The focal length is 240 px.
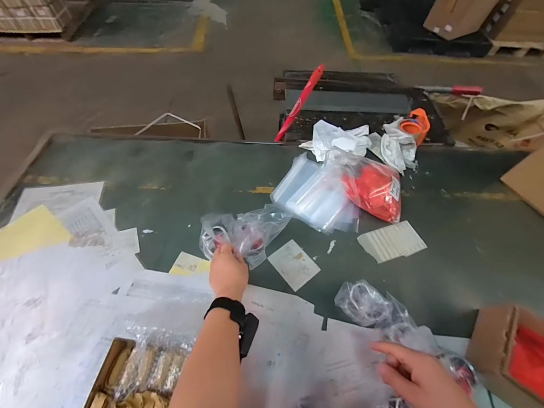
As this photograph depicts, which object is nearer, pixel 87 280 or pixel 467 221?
pixel 87 280

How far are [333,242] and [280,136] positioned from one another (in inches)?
17.13

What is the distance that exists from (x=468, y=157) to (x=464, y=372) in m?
0.662

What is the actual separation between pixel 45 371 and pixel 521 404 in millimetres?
878

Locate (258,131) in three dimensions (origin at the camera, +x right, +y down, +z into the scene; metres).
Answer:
(-0.125, -0.675, 2.211)

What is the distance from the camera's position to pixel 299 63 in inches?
87.48

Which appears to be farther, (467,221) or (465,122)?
(465,122)

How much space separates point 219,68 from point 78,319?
242.5 cm

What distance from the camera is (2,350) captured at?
468mm

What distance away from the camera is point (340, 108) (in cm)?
92.7

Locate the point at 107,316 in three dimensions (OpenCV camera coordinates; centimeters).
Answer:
(-35.2, 24.0, 50.9)

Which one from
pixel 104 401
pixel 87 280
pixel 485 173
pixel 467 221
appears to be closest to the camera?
pixel 104 401

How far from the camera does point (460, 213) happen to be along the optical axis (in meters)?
0.650

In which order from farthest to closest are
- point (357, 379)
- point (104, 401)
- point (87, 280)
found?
point (87, 280)
point (357, 379)
point (104, 401)

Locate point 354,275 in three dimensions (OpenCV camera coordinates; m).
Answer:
(0.198, 0.173, 0.575)

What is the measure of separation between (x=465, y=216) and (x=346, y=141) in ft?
1.238

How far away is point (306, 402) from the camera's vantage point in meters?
0.425

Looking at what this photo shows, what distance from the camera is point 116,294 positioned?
21.08 inches

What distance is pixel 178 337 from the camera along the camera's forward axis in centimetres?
39.9

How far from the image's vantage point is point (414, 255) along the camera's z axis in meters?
0.601

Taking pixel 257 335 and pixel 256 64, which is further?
pixel 256 64

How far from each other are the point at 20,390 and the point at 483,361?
864 mm

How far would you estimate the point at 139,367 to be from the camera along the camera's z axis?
391mm
